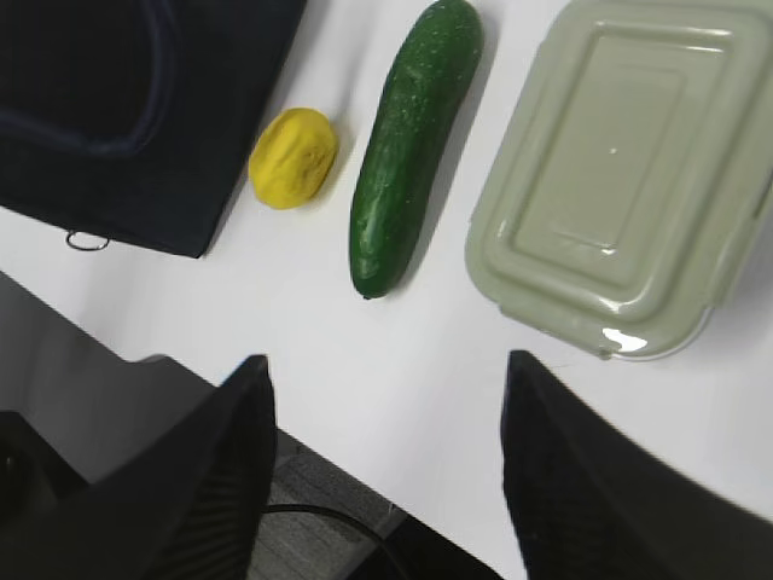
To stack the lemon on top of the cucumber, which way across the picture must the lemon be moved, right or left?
right
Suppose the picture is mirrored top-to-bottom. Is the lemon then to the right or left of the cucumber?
left
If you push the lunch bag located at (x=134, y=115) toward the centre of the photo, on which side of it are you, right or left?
left
